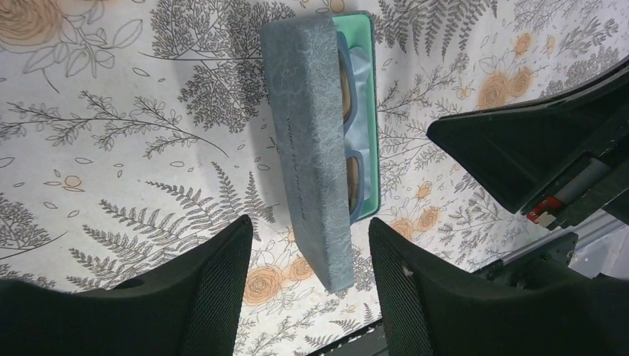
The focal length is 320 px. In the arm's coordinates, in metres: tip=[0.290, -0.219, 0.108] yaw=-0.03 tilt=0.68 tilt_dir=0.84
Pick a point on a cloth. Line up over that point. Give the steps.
Cloth: pixel (140, 159)
Where the gripper would land: (249, 162)
Error right in the picture ~ -0.069 m
Error up in the picture ~ 0.011 m
Picture right, in the arm's axes = (cos(yaw), sin(yaw)) = (cos(-0.03), sin(-0.03)) = (1.000, -0.030)
Picture up, in the arm's axes = (-sin(yaw), cos(yaw)) = (0.030, 1.000)
Move = error right * picture right + error up * picture up = -0.069 * (1.000, -0.030) + 0.011 * (0.030, 1.000) = (-0.069, 0.013) m
New position = tip + move = (0.290, -0.219) + (-0.069, 0.013) = (0.221, -0.206) m
Distance to move = sqrt((-0.069)**2 + 0.013**2) = 0.070 m
Already lined up (within 0.02 m)? 0.070 >= 0.02, so no
